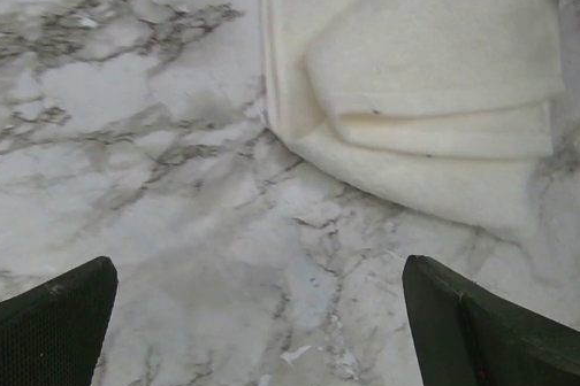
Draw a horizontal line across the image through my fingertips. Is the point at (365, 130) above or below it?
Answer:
above
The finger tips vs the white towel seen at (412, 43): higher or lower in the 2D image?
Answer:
lower
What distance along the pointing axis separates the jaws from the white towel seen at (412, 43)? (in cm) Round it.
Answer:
about 18 cm
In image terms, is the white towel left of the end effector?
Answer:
no
